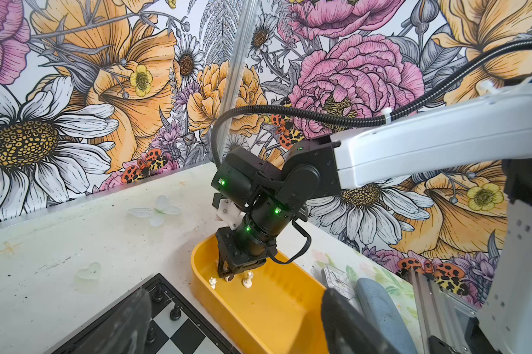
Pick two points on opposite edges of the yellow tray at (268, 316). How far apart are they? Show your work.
Physical span: about 16.9 cm
Opposite edges: (230, 337), (304, 270)
Apparent span = sqrt((304 - 230)^2 + (337 - 270)^2) = 100 px
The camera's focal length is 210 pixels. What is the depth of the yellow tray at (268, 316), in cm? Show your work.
Depth = focal length * physical span / apparent span = 210 * 16.9 / 100 = 35.5 cm
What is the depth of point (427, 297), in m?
0.525
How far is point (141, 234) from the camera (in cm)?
44.8
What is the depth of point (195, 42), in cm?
58.0
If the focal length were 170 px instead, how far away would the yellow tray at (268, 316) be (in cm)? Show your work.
Depth = focal length * physical span / apparent span = 170 * 16.9 / 100 = 28.7 cm
